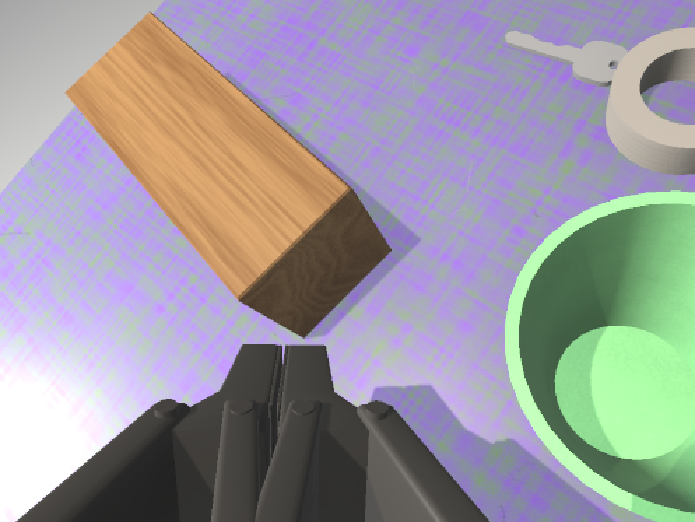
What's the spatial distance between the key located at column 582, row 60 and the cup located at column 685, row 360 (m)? Somewhere around 0.124 metres.
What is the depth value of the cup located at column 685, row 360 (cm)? It's roughly 18.0 centimetres from the lens.
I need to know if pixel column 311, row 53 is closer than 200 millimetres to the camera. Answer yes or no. no
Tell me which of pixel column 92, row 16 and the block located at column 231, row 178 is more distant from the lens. Pixel column 92, row 16 is the farther one.
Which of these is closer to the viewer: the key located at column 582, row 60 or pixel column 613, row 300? That's pixel column 613, row 300.
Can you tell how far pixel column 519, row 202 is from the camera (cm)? 21.8 centimetres, roughly.
